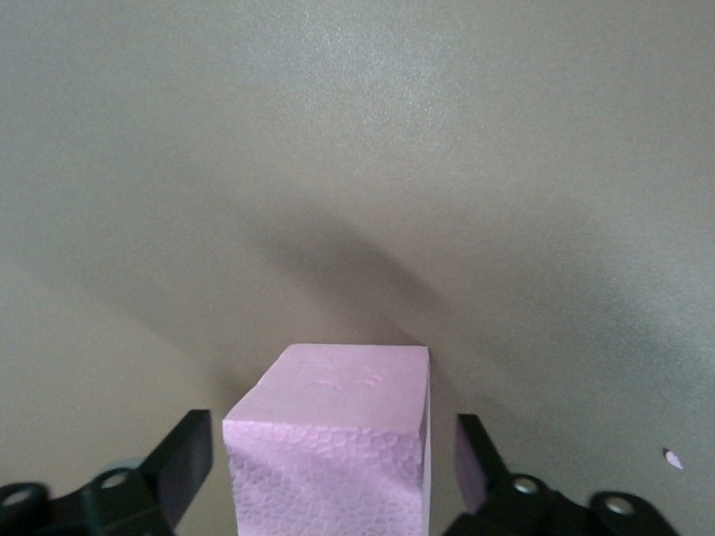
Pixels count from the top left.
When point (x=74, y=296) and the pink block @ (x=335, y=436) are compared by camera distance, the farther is point (x=74, y=296).
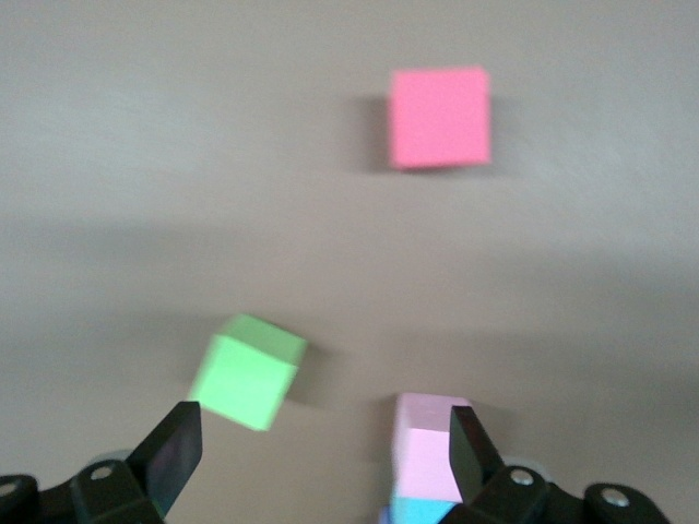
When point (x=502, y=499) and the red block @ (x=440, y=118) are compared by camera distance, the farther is the red block @ (x=440, y=118).
